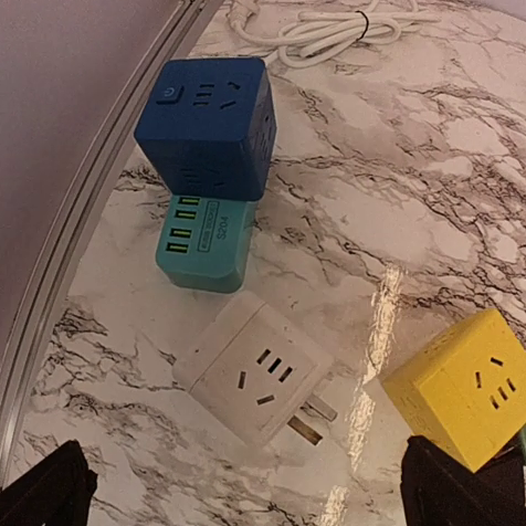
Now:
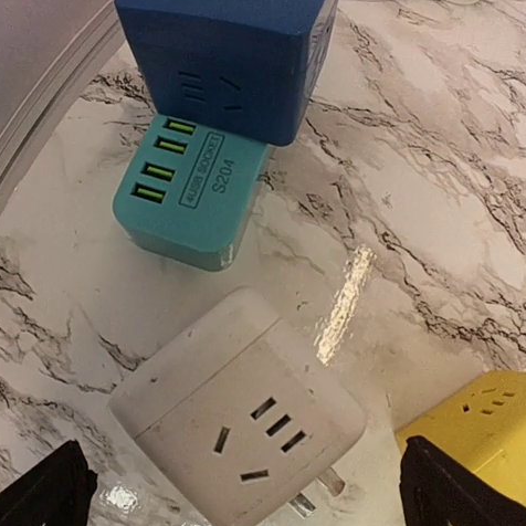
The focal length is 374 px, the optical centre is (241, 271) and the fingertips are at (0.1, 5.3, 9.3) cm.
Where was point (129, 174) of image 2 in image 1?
[162, 237]
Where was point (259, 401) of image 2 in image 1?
[260, 352]
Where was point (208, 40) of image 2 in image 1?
[193, 151]
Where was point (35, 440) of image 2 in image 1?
[120, 435]
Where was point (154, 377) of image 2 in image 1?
[196, 349]
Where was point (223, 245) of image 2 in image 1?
[231, 271]
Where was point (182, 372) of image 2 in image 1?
[213, 343]
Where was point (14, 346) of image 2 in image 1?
[97, 369]
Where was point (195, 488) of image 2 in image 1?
[231, 415]
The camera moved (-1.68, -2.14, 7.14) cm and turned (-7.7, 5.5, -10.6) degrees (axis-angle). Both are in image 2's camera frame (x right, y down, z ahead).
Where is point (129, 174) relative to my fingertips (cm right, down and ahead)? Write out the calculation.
Match in image 1: (162, 237)
Lens distortion: small
Corrected for the turn = (162, 237) rotated by (7.7, -5.5, 10.6) degrees = (134, 166)
Disparity in y = 166 - 174 = -8 px, too small to triangulate
Estimated depth: about 13.7 cm
Right of the camera: about -4.3 cm
Down from the camera: about -3.8 cm
Offset = (right, down, depth) - fingertips = (-4.3, -3.8, 13.7) - (0.1, 5.3, 9.3) = (-4.4, -9.1, 4.4) cm
Between the fingers? no
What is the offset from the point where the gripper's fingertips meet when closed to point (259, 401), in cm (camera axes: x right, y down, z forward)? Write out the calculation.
Match in image 1: (260, 352)
Lens distortion: small
Corrected for the turn = (260, 352) rotated by (7.7, -5.5, 10.6) degrees = (214, 300)
Disparity in y = 300 - 401 = -101 px
Pixels from centre = 300 - 271 = 29 px
Depth = (focal length * move down - pixels from centre * move ahead) / disparity = (374 * (-2.14) - 29 * 7.14) / (-101) = (-800.36 - 207.06) / (-101) = -1007.42 / (-101) = 10.0 cm
Right of the camera = (x - centre x) * depth / focal length = (259 - 241) * 10.0 / 374 = 0.5 cm
Down from the camera = (y - centre y) * depth / focal length = (401 - 271) * 10.0 / 374 = 3.5 cm
Offset = (right, down, depth) - fingertips = (0.5, 3.5, 10.0) - (0.1, 5.3, 9.3) = (0.4, -1.8, 0.7) cm
Between the fingers? maybe
